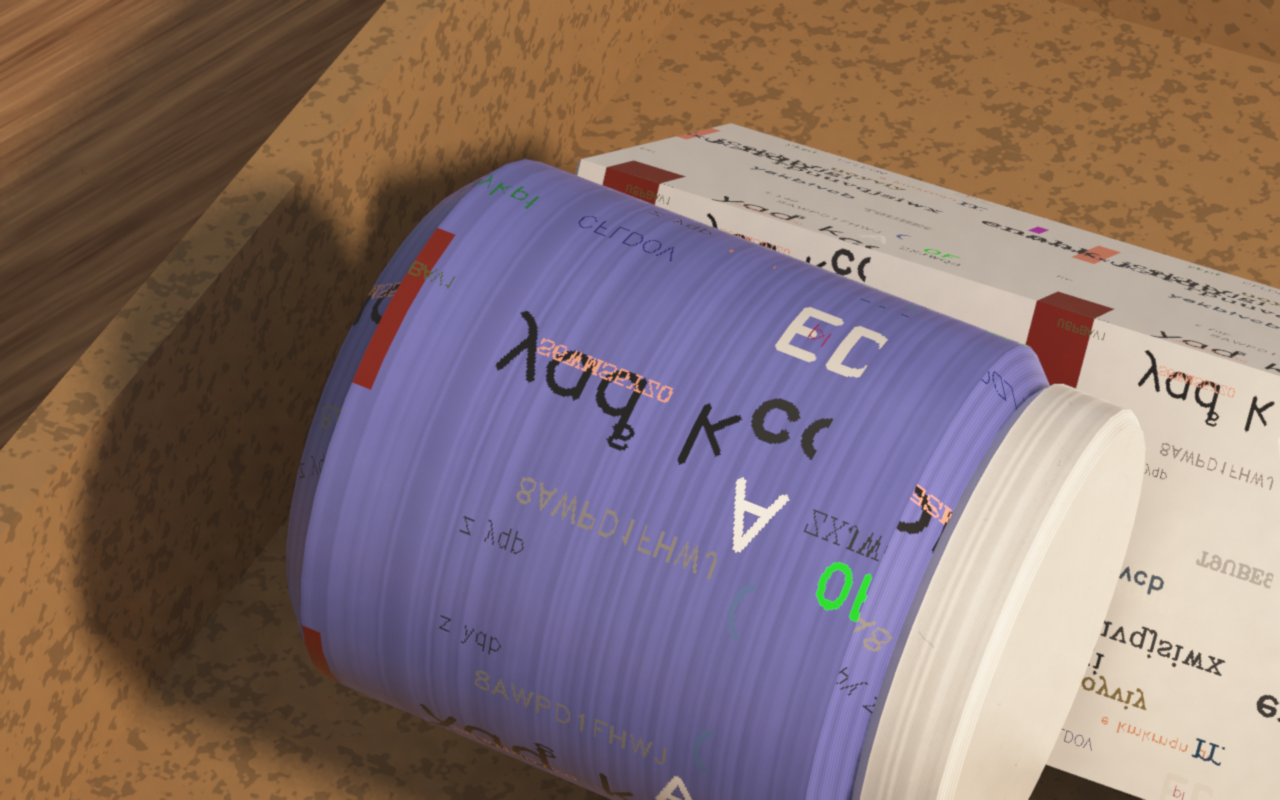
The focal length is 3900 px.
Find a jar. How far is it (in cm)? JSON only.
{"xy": [701, 511], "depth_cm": 56.1}
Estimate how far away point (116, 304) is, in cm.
78.2
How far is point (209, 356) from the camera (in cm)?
68.2
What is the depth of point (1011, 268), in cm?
64.8
